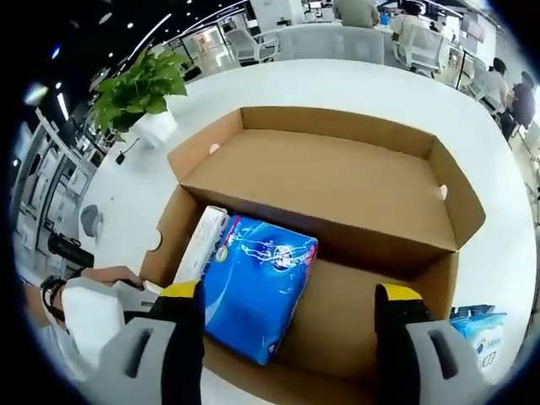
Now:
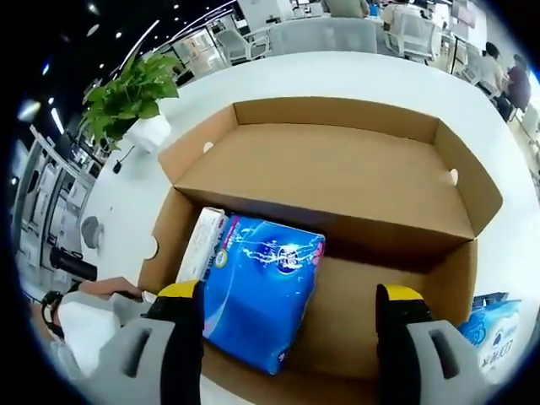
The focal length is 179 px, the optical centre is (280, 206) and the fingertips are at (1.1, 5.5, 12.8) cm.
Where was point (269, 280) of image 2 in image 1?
[264, 277]
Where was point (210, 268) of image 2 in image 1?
[210, 263]
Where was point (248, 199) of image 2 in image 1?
[249, 201]
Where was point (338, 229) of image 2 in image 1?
[330, 234]
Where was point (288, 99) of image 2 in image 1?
[294, 108]
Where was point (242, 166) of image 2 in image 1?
[246, 170]
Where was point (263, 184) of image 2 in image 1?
[265, 189]
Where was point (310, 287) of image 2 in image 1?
[302, 285]
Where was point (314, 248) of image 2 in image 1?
[307, 250]
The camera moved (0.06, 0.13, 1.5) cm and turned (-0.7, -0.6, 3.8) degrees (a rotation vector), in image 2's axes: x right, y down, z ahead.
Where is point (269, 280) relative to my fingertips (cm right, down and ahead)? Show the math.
Same point in image 1: (264, 277)
Lens distortion: small
Without the rotation = (264, 277) rotated by (0.7, 0.6, -3.8) degrees = (271, 275)
Parallax in y = 275 − 280 = -5 px, too small to triangulate
Depth ≈ 13.5 cm
Right of the camera ≈ -0.9 cm
Down from the camera ≈ 6.0 cm
From the fingertips = (right, down, depth) − fingertips = (-0.9, 6.0, 13.5) − (1.1, 5.5, 12.8) = (-2.0, 0.5, 0.7) cm
Between the fingers? maybe
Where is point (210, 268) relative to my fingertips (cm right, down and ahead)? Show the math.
Same point in image 1: (210, 263)
Lens distortion: small
Without the rotation = (210, 263) rotated by (0.7, 0.6, -3.8) degrees = (216, 265)
Parallax in x = 216 − 210 = 6 px, too small to triangulate
Depth ≈ 15.4 cm
Right of the camera ≈ -6.7 cm
Down from the camera ≈ 5.9 cm
From the fingertips = (right, down, depth) − fingertips = (-6.7, 5.9, 15.4) − (1.1, 5.5, 12.8) = (-7.8, 0.4, 2.6) cm
Between the fingers? no
